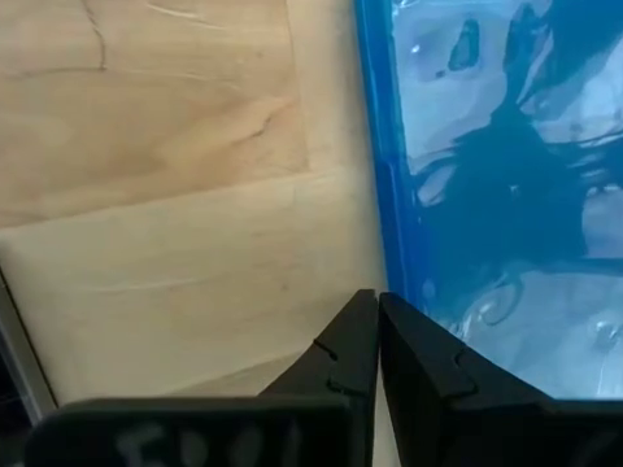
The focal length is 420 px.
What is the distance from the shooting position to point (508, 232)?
113 mm

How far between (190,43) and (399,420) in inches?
3.28

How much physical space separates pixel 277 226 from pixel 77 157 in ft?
0.132

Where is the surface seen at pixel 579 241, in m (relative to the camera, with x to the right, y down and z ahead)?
(0.081, 0.003, 0.122)

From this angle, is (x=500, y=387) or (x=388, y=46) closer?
(x=500, y=387)

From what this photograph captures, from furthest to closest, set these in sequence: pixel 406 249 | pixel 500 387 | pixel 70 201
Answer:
pixel 406 249
pixel 70 201
pixel 500 387

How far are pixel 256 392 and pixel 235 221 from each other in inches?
1.68

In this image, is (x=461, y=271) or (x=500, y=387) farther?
(x=461, y=271)

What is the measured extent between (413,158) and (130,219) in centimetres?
6.3

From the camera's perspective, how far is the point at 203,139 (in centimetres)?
8.6

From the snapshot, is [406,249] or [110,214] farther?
[406,249]

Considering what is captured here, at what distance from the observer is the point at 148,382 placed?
0.094 m

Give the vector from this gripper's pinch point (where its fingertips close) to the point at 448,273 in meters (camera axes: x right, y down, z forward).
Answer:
(0.019, -0.009, 0.001)

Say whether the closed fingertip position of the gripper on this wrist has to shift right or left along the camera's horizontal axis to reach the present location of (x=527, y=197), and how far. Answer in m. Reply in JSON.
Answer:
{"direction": "right", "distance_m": 0.042}

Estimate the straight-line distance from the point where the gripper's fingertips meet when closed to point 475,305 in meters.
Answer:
0.029

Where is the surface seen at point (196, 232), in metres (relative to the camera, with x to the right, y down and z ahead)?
(-0.024, 0.000, 0.090)

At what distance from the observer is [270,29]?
0.277 feet

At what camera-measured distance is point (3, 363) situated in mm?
81

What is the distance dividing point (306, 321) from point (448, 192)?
4.8 cm

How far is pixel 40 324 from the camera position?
8.4 cm

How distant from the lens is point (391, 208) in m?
0.101

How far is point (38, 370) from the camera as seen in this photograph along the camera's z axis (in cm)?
8.5

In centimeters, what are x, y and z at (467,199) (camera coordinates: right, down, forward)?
(4.1, -0.9, 10.6)

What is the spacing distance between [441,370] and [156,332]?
0.197ft

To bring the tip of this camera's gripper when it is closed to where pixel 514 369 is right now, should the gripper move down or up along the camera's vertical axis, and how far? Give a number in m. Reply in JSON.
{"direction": "down", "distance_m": 0.022}

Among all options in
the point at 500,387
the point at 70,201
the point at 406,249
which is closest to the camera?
the point at 500,387

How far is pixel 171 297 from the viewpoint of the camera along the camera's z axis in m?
0.091
